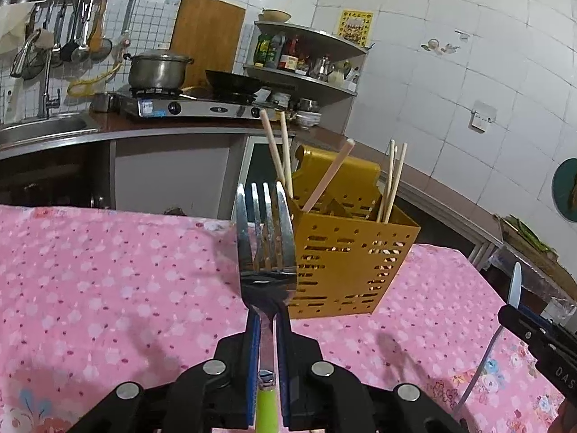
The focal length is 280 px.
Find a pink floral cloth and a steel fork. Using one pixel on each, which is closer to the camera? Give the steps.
Pink floral cloth: pixel (43, 308), depth ≈ 20.6 cm
Steel fork: pixel (268, 273), depth ≈ 12.2 cm
Depths: 12.2 < 20.6
Closer: steel fork
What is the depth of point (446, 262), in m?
0.519
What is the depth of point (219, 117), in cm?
105.1
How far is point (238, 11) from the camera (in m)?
1.203
